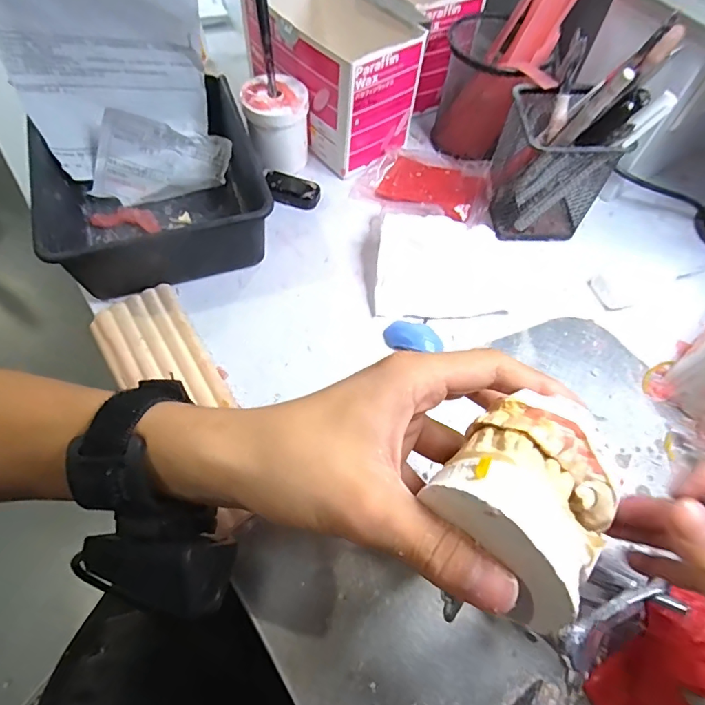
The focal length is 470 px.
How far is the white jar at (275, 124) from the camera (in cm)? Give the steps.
Opposite edges: (279, 73), (279, 171)
Real span ≈ 8.7 cm
Span in pixels = 171 - 73 = 98 px
Distance from the camera = focal length * real span / span in pixels = 470 * 8.7 / 98 = 41.7 cm
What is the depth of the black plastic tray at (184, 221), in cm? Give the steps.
Opposite edges: (31, 232), (264, 175)
Real span ≈ 19.1 cm
Span in pixels = sqrt((264 - 31)^2 + (232 - 175)^2) = 240 px
Distance from the camera = focal length * real span / span in pixels = 470 * 19.1 / 240 = 37.4 cm
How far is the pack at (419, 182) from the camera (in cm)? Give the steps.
Opposite edges: (356, 177), (488, 199)
Real span ≈ 12.2 cm
Span in pixels = sqrt((488 - 356)^2 + (199 - 177)^2) = 134 px
Distance from the camera = focal length * real span / span in pixels = 470 * 12.2 / 134 = 42.8 cm
